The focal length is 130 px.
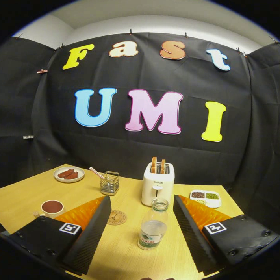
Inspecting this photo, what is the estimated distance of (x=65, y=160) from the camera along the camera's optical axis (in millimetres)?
944

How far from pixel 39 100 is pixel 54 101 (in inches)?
8.55

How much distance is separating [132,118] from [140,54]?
0.577 m

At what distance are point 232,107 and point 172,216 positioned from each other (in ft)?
2.797

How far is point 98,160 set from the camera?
860 millimetres

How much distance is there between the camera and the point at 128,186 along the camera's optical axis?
2.096ft

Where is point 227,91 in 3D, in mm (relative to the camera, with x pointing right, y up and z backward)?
(618, 409, -699)

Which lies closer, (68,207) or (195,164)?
(68,207)

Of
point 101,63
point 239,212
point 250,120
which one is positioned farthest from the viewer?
point 101,63

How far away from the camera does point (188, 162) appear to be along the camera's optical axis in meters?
0.764

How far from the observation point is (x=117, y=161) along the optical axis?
833mm

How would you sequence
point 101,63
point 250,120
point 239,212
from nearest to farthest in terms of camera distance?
point 239,212
point 250,120
point 101,63

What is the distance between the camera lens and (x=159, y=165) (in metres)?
0.595

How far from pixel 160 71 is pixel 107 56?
460 mm

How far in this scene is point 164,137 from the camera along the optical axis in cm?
77.1

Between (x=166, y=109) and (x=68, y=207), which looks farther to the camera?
(x=166, y=109)

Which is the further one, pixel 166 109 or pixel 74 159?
pixel 74 159

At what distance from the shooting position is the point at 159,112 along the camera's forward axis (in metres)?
0.765

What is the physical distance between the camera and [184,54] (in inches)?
28.21

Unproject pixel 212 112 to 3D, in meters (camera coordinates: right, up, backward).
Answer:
(0.467, 0.212, -0.722)

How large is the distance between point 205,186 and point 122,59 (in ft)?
3.708

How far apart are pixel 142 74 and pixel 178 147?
60.5 cm

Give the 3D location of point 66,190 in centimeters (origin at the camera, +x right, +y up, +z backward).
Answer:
(-35.8, -27.6, -50.6)
